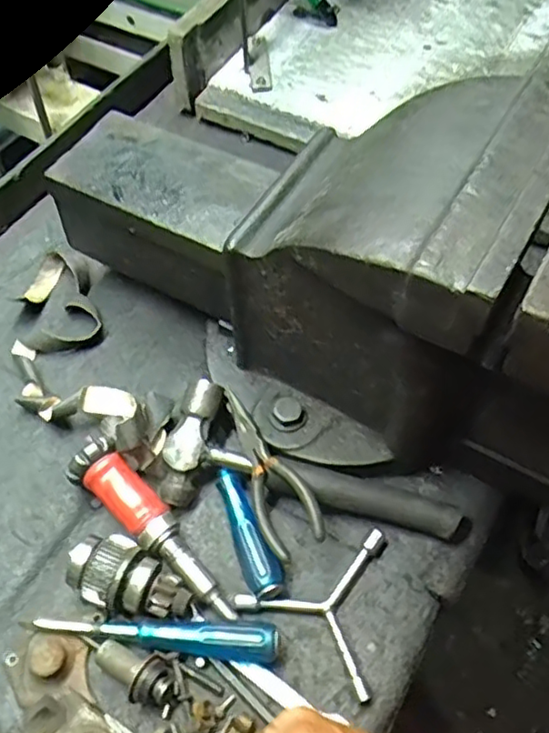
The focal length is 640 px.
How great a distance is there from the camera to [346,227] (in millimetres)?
377

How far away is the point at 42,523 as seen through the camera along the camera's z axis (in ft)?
1.760

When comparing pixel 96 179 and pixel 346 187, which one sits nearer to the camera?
pixel 346 187

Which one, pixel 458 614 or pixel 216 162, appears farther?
pixel 458 614

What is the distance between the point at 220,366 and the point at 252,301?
0.113 meters

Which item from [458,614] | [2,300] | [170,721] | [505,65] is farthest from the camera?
[458,614]

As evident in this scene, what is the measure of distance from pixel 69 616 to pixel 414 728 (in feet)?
3.257

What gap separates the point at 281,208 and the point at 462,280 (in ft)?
0.593

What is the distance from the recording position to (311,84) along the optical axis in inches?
32.24

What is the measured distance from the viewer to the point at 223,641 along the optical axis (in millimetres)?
461

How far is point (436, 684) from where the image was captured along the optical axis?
125.1 cm

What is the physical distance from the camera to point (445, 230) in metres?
0.347

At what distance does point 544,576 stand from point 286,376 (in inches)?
42.18

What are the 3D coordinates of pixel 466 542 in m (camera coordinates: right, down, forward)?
(0.156, 0.143, 0.524)

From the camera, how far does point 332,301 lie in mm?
430

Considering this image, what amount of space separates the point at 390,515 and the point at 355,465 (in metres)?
0.049

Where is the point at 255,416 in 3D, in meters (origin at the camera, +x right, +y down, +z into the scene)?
(-0.016, 0.043, 0.554)

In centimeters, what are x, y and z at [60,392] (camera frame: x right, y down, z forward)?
(-20.9, 2.5, 61.8)

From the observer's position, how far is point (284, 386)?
22.29 inches

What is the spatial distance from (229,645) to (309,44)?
0.754 m

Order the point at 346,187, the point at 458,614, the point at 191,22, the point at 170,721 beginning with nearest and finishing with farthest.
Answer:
the point at 346,187
the point at 170,721
the point at 191,22
the point at 458,614

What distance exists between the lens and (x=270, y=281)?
1.508ft

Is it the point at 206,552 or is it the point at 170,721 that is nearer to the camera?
the point at 170,721
